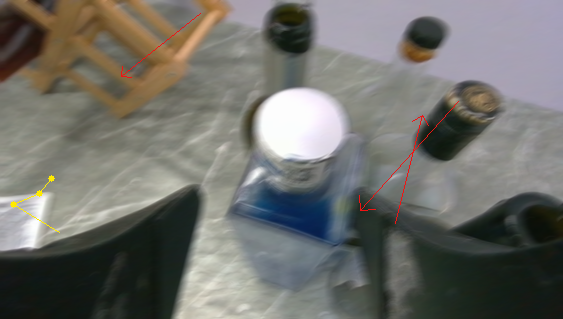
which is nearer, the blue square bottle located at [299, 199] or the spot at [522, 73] The blue square bottle located at [299, 199].
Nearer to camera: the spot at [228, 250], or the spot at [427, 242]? The spot at [427, 242].
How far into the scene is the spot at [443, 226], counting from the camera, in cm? 19.6 cm.
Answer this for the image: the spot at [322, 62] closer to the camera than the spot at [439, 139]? No.
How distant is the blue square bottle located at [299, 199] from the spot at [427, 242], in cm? 6.7 cm.
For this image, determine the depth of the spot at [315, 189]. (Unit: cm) 13.2 cm.
